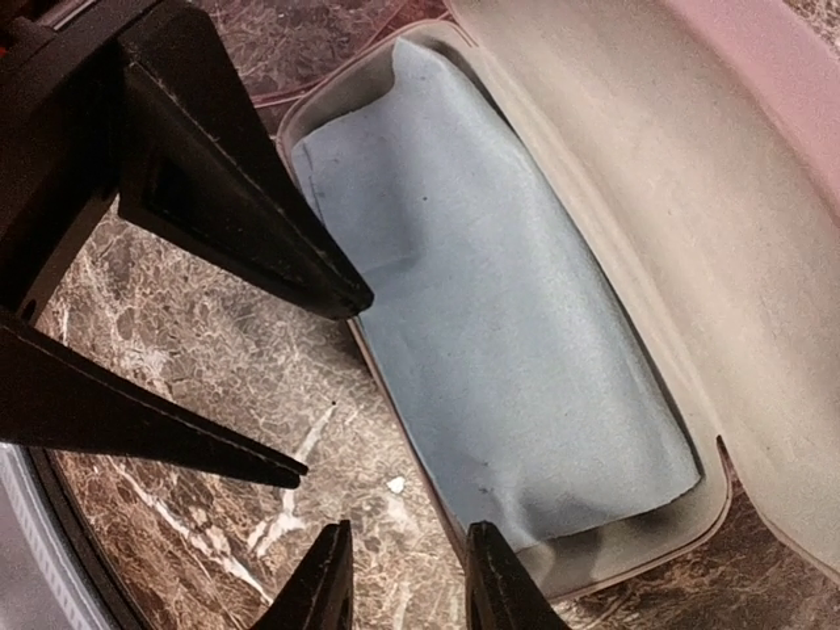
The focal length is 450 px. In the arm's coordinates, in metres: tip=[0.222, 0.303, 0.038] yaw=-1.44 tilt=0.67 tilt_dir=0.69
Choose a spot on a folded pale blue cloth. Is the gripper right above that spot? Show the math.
Folded pale blue cloth: pixel (505, 328)
Going straight down, the gripper lands at: (436, 520)
Gap right in the image ~ 0.019 m
Gap up in the image ~ 0.049 m
Image right, in the arm's axes = (cos(yaw), sin(yaw)) = (cos(-1.44), sin(-1.44)) = (0.130, -0.991)
Image up, in the arm's axes = (-sin(yaw), cos(yaw)) = (0.991, 0.130)
Move = gap right * image right + gap up * image up = 0.019 * (0.130, -0.991) + 0.049 * (0.991, 0.130) = (0.051, -0.012) m
New position = tip + move = (0.222, 0.303) + (0.051, -0.012) = (0.273, 0.291) m
Distance to move = sqrt(0.051**2 + (-0.012)**2) = 0.052 m
Lined up (within 0.02 m)? 0.052 >= 0.02, so no
